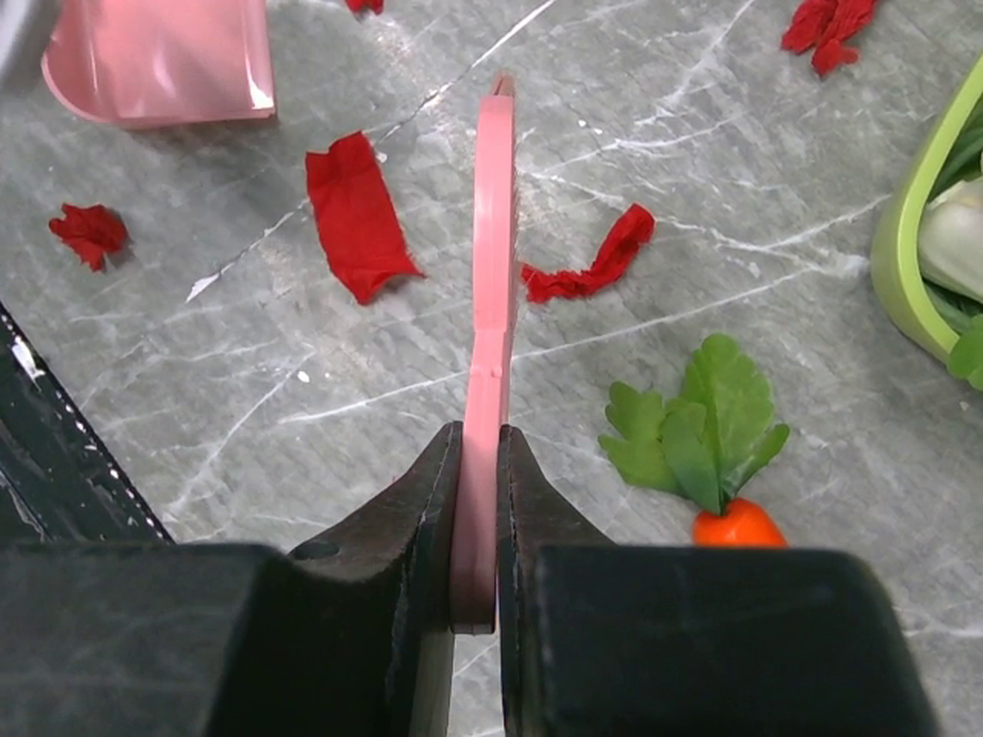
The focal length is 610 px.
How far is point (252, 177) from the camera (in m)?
0.373
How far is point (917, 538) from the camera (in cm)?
34.4
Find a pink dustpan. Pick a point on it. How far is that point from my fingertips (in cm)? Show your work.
Where the fingertips would meet: pixel (481, 440), depth ≈ 14.9 cm
Pink dustpan: pixel (128, 62), depth ≈ 37.8 cm
Ahead = object depth - fingertip depth = 37.8 - 14.9 = 22.9 cm
Right of the fingertips ≈ -23.2 cm
Down from the fingertips ≈ -21.0 cm
Straight-line distance = √(ahead² + right² + down²) = √(22.9² + (-23.2)² + (-21.0)²) = 38.8 cm
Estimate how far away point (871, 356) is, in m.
0.344
